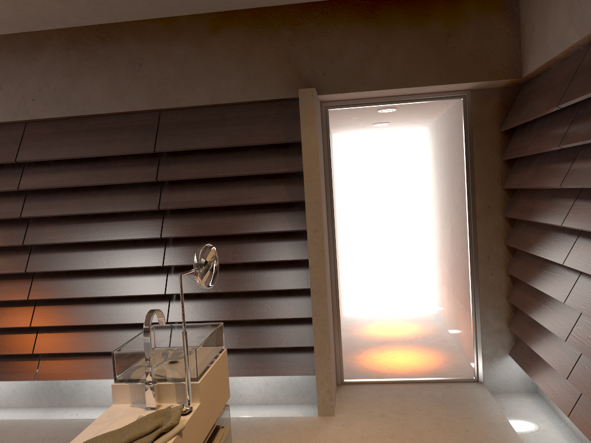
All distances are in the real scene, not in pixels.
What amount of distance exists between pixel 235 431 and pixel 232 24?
8.33ft

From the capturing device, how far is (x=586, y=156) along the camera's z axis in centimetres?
233

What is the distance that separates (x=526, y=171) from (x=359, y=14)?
4.63 ft

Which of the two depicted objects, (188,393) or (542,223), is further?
(542,223)

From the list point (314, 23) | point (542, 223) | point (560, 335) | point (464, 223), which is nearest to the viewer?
point (560, 335)

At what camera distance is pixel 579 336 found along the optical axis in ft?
7.86

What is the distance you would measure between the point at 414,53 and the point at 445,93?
0.40m

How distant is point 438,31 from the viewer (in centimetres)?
318

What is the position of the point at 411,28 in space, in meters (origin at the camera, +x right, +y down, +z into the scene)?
(0.72, -1.21, 3.20)

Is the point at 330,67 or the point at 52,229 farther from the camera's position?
the point at 52,229

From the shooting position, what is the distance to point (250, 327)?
135 inches

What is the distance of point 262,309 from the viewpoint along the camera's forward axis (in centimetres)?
337

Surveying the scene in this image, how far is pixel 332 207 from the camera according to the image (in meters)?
3.59

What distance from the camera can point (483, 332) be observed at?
11.5ft

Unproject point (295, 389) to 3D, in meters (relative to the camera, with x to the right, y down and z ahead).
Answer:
(0.00, 1.16, 3.53)

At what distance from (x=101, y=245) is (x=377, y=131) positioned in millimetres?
2058

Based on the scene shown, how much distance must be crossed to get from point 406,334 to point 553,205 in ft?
4.57

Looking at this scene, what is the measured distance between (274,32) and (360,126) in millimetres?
850

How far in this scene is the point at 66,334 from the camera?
140 inches

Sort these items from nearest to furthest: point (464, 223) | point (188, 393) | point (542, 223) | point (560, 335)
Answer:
point (188, 393)
point (560, 335)
point (542, 223)
point (464, 223)

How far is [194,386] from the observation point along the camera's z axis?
1.94 meters

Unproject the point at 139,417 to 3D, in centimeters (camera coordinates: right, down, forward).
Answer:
(-54, 69, 179)

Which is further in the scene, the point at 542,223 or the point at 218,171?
the point at 218,171
